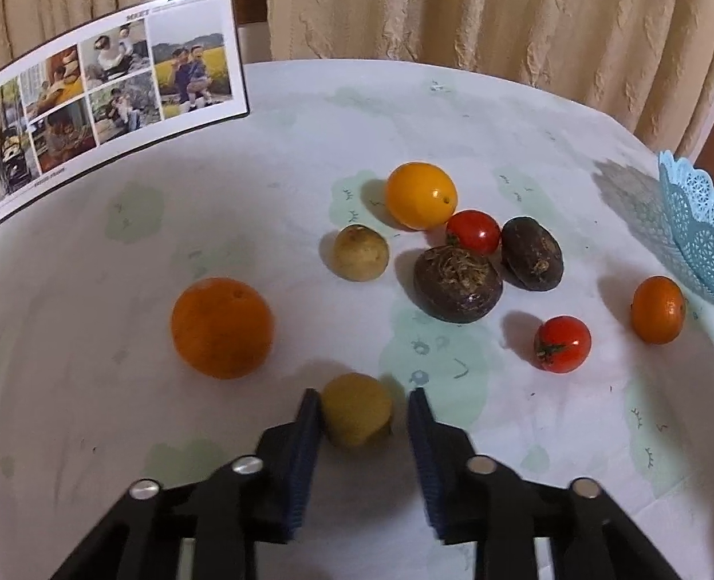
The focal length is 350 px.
Tell me the distance from the viewpoint to the yellow-orange fruit seen at (419,196). A rough figure will do. Answer in a sentence.
Relative to the camera, the yellow-orange fruit seen at (419,196) sits at a depth of 173 millimetres.
For the table seen at (82,447) and the little orange seen at (656,310), which is farther from the camera? Answer in a sentence.
Of the table seen at (82,447) and the little orange seen at (656,310), the camera is farther from the little orange.
Taking 48 millimetres as the threshold, is the small yellowish fruit seen at (357,408) beyond it from the camera? Write 1 for yes and 0 for no.
1
What's the camera depth reading for the photo card seen at (103,97)? A rough figure will do. Answer in a sentence.
The scene depth at the photo card seen at (103,97) is 218 millimetres.
What's the z-distance of the point at (452,314) from the camera? A rough figure will do. Tell me briefly.
The scene depth at the point at (452,314) is 149 millimetres.
Hey, which is nearer the camera, the point at (251,383) or the point at (556,130)? Answer in a sentence.
The nearer to the camera, of the point at (251,383) and the point at (556,130), is the point at (251,383).
Would you say the point at (584,93) lies more than 1000 millimetres from where the camera is? Write 1 for yes and 0 for no.
0
From this vantage point, how far off is the point at (116,58)? A rough figure will do. Answer in a sentence.
Relative to the camera, the point at (116,58) sits at a depth of 206 millimetres.
